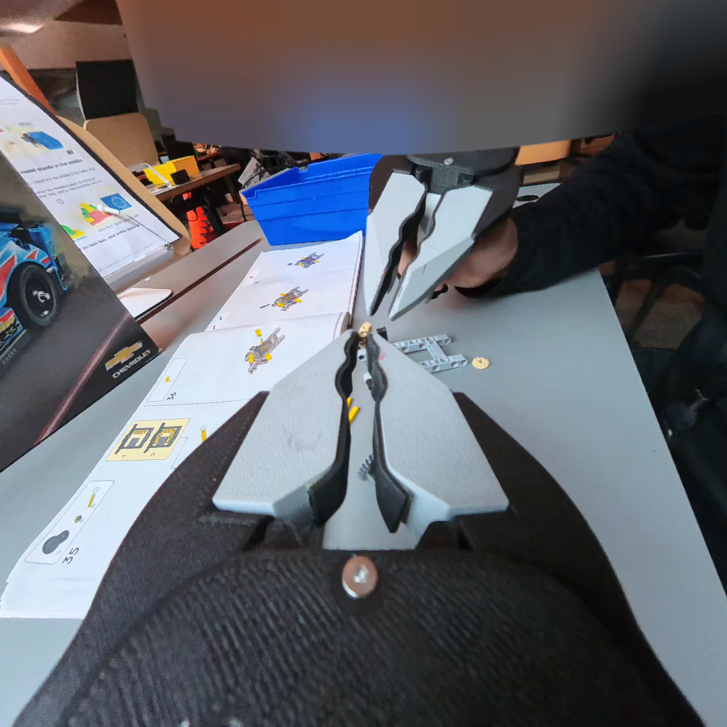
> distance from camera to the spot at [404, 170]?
Roughly 7.7 in.
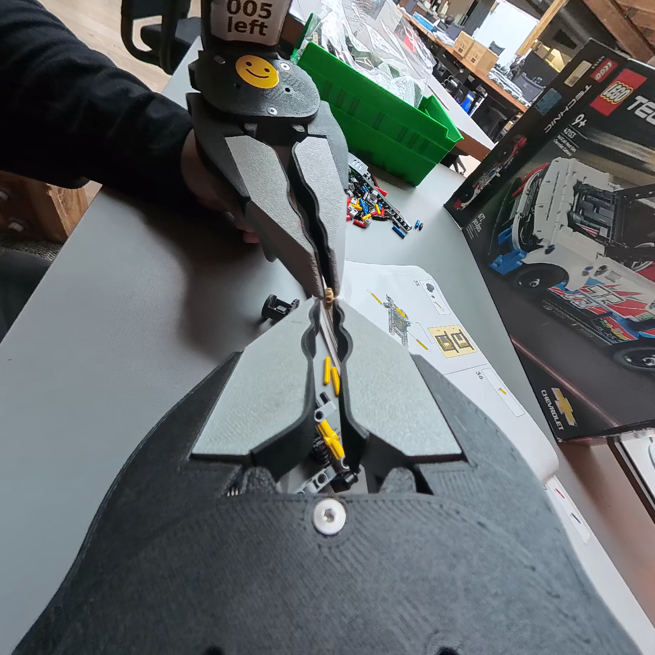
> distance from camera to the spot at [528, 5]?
Roughly 184.4 in.
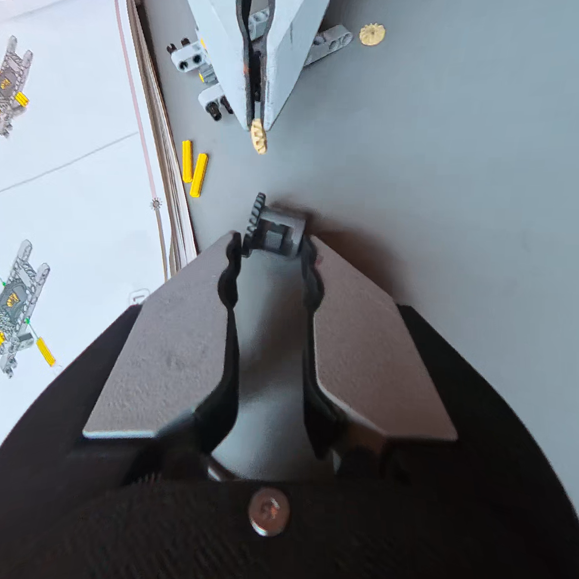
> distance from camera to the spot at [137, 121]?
Roughly 6.7 in.
